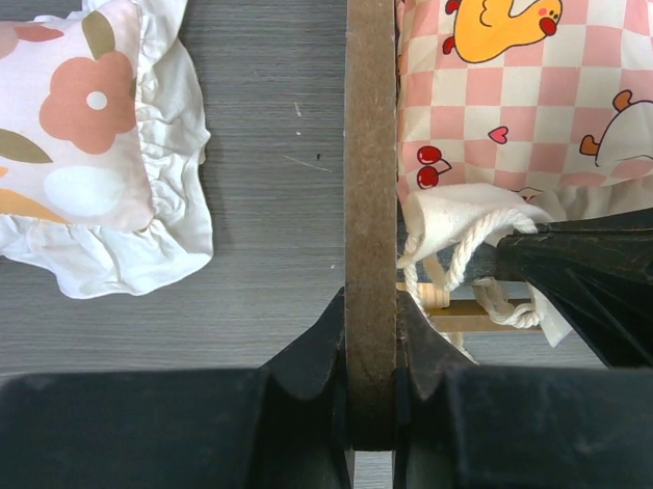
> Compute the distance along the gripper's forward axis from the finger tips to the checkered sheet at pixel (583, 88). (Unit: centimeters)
9.1 cm more.
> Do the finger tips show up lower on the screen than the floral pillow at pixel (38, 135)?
Yes.
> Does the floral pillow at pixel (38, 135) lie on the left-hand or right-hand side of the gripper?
My answer: left.
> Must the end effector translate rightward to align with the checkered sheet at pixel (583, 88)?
Yes
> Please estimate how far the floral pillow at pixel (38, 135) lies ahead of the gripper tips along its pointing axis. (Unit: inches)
4.9 in more.
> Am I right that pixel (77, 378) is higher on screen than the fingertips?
No.
